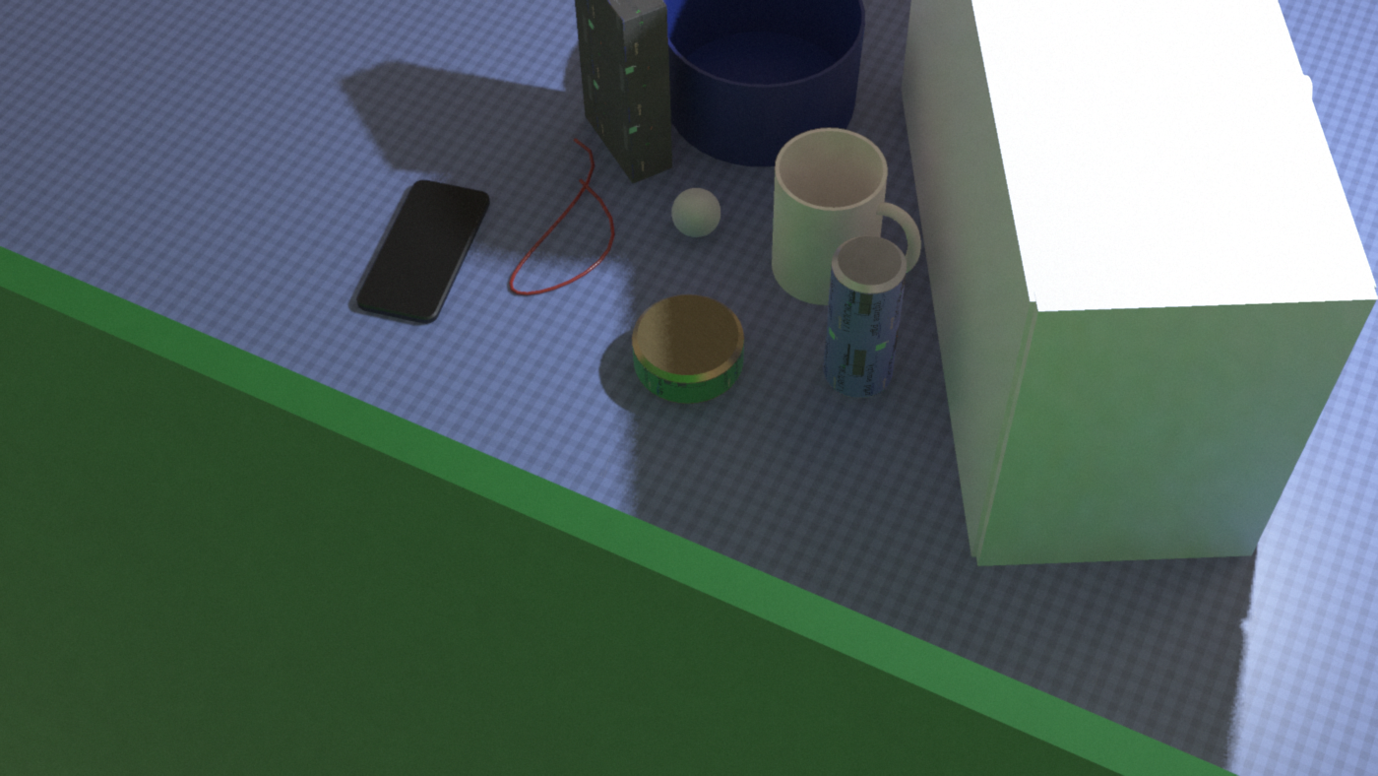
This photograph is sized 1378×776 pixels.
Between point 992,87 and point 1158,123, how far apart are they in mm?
106

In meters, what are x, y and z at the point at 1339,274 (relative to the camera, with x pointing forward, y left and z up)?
(1.001, -0.378, 0.066)

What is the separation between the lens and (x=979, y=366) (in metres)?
1.166

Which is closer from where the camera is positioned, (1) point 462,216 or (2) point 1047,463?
(2) point 1047,463

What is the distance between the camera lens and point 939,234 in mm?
1320

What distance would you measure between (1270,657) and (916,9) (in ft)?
1.891

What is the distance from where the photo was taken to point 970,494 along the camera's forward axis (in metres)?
1.225

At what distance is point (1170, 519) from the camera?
46.49 inches

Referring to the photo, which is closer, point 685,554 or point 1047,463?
point 685,554

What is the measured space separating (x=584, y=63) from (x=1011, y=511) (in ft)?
1.758

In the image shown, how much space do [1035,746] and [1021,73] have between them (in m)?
0.541

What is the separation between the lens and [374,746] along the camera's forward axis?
3.658 feet

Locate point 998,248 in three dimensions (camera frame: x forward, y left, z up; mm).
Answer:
(1084, -195, 88)

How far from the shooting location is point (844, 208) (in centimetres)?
127.5

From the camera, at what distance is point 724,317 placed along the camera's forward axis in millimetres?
1314

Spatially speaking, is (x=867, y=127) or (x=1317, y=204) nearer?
(x=1317, y=204)

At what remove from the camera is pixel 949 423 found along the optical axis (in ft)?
4.252
